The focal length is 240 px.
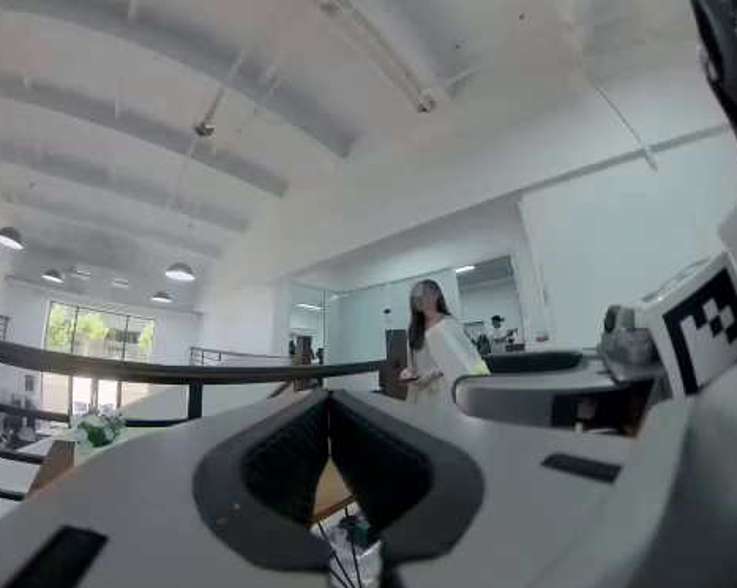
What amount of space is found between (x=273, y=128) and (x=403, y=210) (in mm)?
2072

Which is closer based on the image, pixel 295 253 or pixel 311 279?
pixel 295 253

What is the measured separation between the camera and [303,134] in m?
2.448

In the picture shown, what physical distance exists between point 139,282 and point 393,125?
22.100ft

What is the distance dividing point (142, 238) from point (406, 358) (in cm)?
579.0

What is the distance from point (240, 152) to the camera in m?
2.819

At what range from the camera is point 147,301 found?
4580 mm

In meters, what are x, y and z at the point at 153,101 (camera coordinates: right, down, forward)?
(-2.493, -2.351, 1.608)

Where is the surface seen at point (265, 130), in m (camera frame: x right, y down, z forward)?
(-1.288, -2.191, 2.536)

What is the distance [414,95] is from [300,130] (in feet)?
4.383

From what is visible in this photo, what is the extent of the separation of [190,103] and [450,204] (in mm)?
3196

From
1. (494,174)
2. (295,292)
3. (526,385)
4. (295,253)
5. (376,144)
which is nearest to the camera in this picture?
(526,385)

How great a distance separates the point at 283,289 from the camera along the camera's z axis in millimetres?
4225

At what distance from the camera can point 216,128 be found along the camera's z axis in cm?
231.3

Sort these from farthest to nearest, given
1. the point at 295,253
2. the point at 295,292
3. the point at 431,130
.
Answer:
the point at 295,292, the point at 295,253, the point at 431,130

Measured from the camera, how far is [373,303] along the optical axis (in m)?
4.938

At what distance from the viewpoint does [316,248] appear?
3.033 m

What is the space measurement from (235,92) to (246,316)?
12.892 ft

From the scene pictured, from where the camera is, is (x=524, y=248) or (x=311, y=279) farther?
(x=311, y=279)

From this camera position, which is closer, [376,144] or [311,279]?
[376,144]

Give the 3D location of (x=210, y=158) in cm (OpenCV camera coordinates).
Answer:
(-228.7, -203.5, 271.4)

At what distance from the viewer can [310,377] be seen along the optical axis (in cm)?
133.0

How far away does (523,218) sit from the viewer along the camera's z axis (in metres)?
3.205
